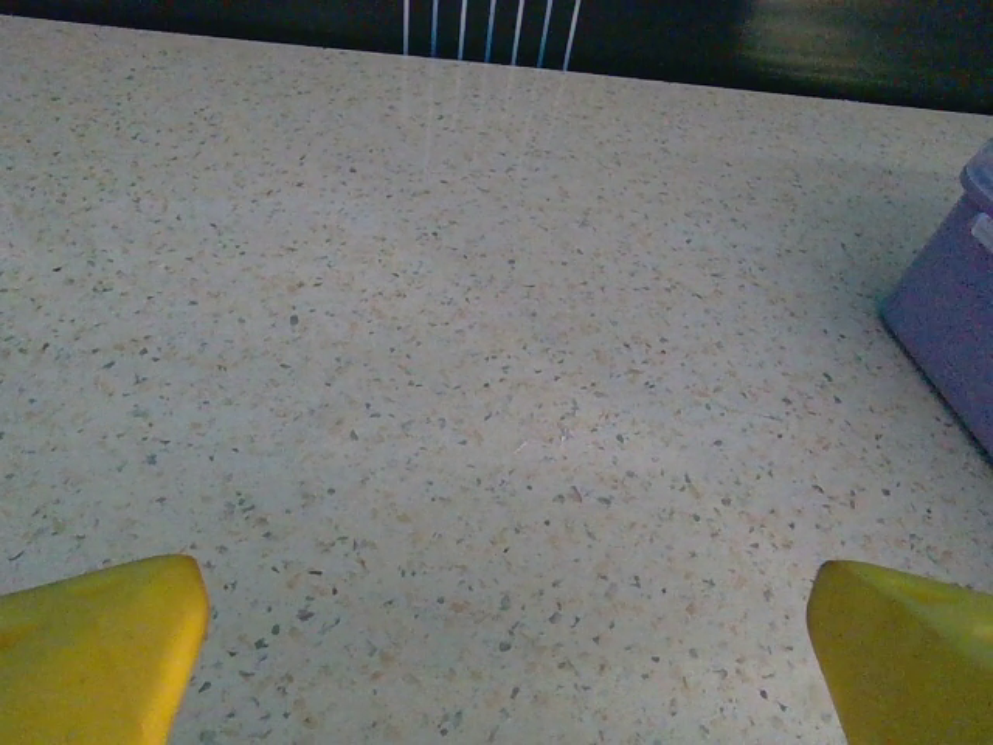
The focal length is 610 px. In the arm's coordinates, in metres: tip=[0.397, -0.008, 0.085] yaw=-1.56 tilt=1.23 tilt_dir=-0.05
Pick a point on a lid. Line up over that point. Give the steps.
Lid: at (978, 174)
Spot straight below the gripper: (461, 715)
Error right in the image ~ 0.180 m
Error up in the image ~ 0.172 m
Image right, in the arm's axes = (cos(yaw), sin(yaw)) = (cos(-1.56), sin(-1.56)) = (0.011, -1.000)
Image up, in the arm's axes = (-sin(yaw), cos(yaw)) = (1.000, 0.011)
Move = error right * image right + error up * image up = 0.180 * (0.011, -1.000) + 0.172 * (1.000, 0.011) = (0.174, -0.178) m
Goal = tip + move = (0.397, -0.008) + (0.174, -0.178) = (0.571, -0.186) m
Length of the move = sqrt(0.174**2 + (-0.178)**2) = 0.249 m
Already lined up (within 0.02 m)? 0.249 >= 0.02, so no
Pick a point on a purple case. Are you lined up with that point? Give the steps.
Purple case: at (939, 311)
Spot straight below the gripper: (461, 715)
Error right in the image ~ 0.182 m
Error up in the image ~ 0.144 m
Image right, in the arm's axes = (cos(yaw), sin(yaw)) = (cos(-1.56), sin(-1.56)) = (0.011, -1.000)
Image up, in the arm's axes = (-sin(yaw), cos(yaw)) = (1.000, 0.011)
Move = error right * image right + error up * image up = 0.182 * (0.011, -1.000) + 0.144 * (1.000, 0.011) = (0.146, -0.180) m
Goal = tip + move = (0.397, -0.008) + (0.146, -0.180) = (0.543, -0.188) m
Length of the move = sqrt(0.146**2 + (-0.180)**2) = 0.232 m
Lined up (within 0.02 m)? 0.232 >= 0.02, so no
